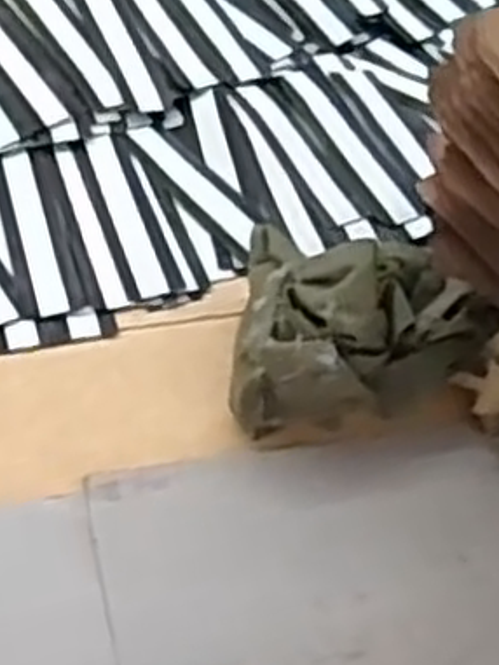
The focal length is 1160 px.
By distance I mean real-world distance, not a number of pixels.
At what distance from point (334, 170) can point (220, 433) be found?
0.656 ft

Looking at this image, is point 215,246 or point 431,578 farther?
point 215,246

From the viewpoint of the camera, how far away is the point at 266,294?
1.794ft

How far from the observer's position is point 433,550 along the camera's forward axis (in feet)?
1.705

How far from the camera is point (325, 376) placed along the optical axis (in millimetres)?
513

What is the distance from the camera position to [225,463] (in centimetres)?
53.8

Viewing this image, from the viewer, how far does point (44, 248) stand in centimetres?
61.3

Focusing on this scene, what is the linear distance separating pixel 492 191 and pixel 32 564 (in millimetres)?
267

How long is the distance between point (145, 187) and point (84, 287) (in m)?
0.084

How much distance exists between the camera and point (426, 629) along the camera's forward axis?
493 millimetres

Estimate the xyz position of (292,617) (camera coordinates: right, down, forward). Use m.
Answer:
(0.018, 0.119, 0.494)

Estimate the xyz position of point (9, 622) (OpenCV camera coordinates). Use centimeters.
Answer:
(-9.6, 11.5, 46.1)

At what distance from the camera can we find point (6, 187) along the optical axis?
64.2 centimetres

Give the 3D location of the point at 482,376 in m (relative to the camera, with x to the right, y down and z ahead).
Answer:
(0.108, 0.020, 0.547)

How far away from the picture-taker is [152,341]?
0.581 metres

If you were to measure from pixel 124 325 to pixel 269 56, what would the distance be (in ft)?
0.785

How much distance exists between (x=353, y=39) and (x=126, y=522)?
1.287 ft

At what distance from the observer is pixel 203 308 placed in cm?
59.6

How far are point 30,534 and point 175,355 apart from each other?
0.125m
